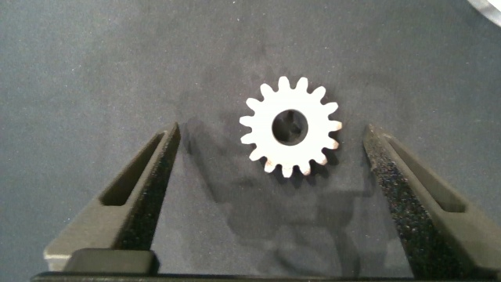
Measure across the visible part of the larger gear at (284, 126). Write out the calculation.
True span: about 3.8 cm
Edge pixels: (252, 129), (339, 122)
Span in pixels = sqrt((339 - 252)^2 + (129 - 122)^2) = 87 px
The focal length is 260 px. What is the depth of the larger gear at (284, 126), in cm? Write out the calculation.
Depth = focal length * true span / span in pixels = 260 * 3.8 / 87 = 11.4 cm
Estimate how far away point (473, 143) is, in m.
0.125
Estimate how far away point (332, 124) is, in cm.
10.9
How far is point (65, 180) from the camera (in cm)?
14.0
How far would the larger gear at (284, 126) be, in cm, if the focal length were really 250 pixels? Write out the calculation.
Depth = focal length * true span / span in pixels = 250 * 3.8 / 87 = 10.9 cm
